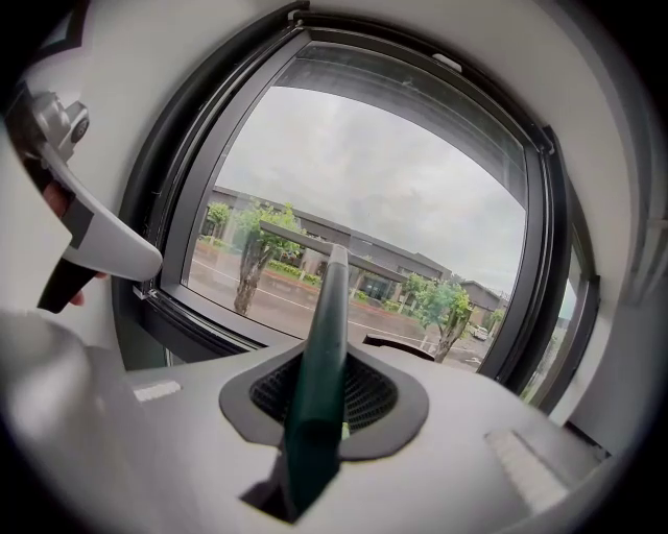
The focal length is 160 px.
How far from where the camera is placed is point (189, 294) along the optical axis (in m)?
0.232

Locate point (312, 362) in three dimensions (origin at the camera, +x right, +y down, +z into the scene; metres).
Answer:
(-0.010, 0.056, 0.079)

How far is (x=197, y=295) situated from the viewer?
244mm

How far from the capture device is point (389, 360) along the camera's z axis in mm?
69

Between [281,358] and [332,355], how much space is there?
0.029 meters

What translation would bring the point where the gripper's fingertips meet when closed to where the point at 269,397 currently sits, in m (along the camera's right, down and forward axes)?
(-0.022, 0.011, -0.049)

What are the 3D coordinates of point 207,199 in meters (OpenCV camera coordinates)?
(-0.252, -0.129, 0.259)

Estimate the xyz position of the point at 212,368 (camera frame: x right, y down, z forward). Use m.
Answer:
(-0.052, 0.046, 0.051)

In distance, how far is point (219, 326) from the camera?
0.204m

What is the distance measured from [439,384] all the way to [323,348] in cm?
6.2

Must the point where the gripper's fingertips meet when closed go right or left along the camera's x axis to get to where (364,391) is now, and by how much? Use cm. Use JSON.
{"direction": "right", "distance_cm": 2.4}

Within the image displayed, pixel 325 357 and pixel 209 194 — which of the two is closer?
pixel 325 357

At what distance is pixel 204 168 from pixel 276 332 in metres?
0.325

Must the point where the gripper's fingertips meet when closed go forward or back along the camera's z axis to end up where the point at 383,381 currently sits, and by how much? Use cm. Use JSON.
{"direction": "back", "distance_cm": 5.0}

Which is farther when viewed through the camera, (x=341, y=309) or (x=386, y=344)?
(x=386, y=344)

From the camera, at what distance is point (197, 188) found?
0.726ft

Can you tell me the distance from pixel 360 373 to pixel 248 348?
19.2cm

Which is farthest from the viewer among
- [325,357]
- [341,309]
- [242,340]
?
[242,340]

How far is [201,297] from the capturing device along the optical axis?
24.5cm

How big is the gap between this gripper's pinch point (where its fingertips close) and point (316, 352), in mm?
23

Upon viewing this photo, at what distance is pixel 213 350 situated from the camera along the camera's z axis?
19.2 cm

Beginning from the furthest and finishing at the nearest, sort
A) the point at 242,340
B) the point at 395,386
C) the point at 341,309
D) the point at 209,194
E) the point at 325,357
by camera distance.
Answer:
the point at 209,194 → the point at 242,340 → the point at 341,309 → the point at 325,357 → the point at 395,386

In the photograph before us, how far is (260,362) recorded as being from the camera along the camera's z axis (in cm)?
6.9

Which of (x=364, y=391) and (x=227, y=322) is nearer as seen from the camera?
(x=364, y=391)

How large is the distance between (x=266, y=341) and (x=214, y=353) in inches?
3.52

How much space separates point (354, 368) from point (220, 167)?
395mm

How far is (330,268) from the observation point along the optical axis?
14.0cm
